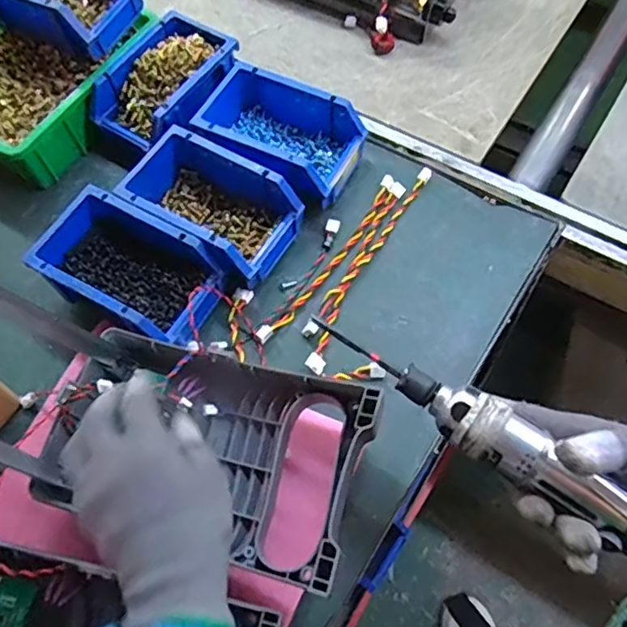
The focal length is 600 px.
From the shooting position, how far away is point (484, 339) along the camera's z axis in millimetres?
574

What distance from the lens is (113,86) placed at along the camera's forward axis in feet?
2.171

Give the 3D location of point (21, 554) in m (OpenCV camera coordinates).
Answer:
(-0.222, 0.184, 0.455)

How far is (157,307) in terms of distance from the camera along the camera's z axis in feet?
1.895

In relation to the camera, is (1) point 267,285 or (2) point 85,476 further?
(1) point 267,285

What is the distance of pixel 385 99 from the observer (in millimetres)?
739

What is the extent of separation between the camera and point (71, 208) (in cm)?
58.5

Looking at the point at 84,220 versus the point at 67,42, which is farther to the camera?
the point at 67,42

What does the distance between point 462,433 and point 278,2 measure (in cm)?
66.8

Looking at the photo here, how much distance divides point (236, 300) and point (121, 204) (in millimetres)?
144

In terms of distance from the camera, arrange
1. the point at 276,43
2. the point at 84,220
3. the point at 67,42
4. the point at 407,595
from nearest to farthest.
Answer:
the point at 84,220, the point at 67,42, the point at 276,43, the point at 407,595

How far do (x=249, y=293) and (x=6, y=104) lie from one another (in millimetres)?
363

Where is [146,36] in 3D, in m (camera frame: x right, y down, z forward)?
(-0.190, -0.316, 0.680)

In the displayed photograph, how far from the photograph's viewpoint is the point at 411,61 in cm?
75.4

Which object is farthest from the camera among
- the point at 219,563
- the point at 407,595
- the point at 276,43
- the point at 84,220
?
the point at 407,595

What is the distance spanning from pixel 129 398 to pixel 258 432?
0.162m

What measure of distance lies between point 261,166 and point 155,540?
37.1 centimetres

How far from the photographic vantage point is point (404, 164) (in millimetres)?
665

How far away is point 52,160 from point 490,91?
522mm

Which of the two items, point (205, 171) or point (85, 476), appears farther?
point (205, 171)

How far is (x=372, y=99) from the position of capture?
74.2 centimetres

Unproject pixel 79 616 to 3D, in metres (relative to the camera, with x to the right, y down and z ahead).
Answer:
(-0.183, 0.237, 0.468)

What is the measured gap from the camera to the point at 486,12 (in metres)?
0.772
